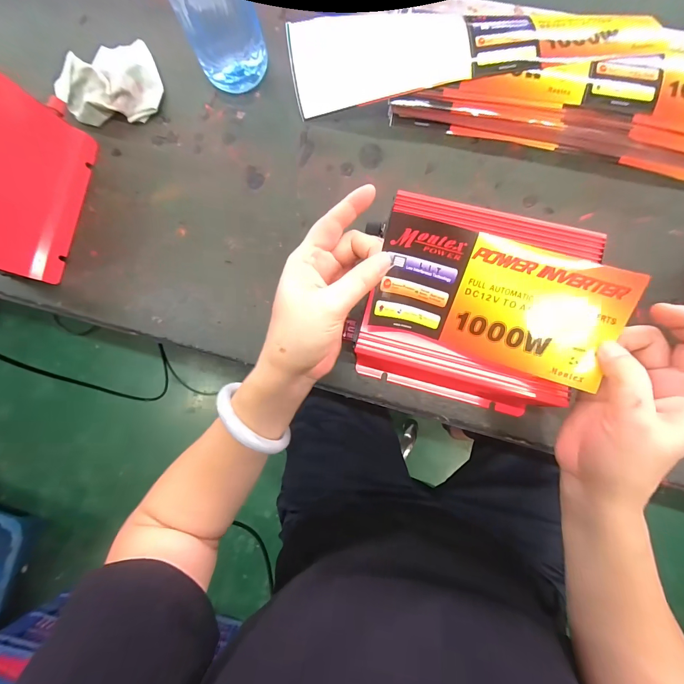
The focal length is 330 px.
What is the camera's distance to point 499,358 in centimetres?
23.6

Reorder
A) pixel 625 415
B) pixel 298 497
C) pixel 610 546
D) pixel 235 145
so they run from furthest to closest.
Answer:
pixel 298 497 > pixel 235 145 > pixel 610 546 > pixel 625 415

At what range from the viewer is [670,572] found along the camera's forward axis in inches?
34.79

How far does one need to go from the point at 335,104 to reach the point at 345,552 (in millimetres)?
444

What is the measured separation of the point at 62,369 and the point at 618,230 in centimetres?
136.1

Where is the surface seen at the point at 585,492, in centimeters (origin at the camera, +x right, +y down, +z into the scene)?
(16.9, 10.5, 22.2)

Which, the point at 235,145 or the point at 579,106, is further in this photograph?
the point at 235,145

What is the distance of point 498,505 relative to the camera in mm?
471

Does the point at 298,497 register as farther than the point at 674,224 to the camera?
Yes

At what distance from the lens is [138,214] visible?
36.4 centimetres

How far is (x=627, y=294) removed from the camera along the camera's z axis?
0.21m

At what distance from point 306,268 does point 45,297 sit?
12.56 inches

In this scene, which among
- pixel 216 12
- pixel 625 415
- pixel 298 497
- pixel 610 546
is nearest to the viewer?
pixel 625 415

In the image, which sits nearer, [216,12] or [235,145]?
[216,12]

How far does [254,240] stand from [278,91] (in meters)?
0.17

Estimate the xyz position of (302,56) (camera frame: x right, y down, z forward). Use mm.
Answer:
(-39, -284, 337)

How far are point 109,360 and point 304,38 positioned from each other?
115.7 cm

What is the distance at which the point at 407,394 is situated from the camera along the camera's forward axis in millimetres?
321

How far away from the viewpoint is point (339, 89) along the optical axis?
34.6 centimetres

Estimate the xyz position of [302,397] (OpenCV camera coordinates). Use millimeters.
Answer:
(-33, 46, 269)

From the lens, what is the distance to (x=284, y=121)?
1.190 feet

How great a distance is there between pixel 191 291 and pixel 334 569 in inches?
11.88

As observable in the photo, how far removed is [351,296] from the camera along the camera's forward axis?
21.9cm
